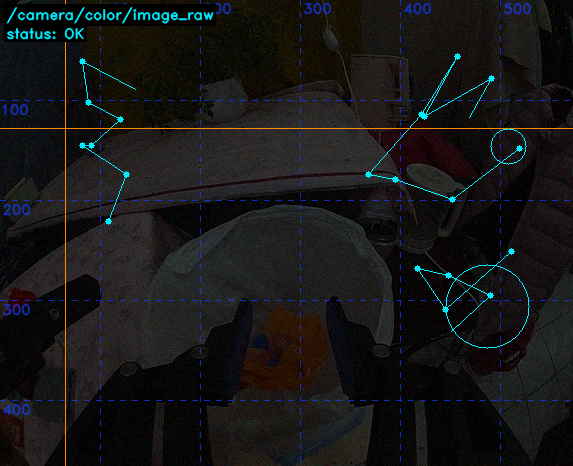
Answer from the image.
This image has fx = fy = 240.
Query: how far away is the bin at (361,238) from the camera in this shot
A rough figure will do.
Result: Around 25 cm
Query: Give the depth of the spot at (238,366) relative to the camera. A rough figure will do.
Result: Around 8 cm
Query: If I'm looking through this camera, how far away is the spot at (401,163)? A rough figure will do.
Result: Around 61 cm
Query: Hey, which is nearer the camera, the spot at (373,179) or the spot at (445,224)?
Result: The spot at (373,179)
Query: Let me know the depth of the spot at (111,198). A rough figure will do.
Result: Around 40 cm
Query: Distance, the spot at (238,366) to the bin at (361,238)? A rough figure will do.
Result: Around 20 cm
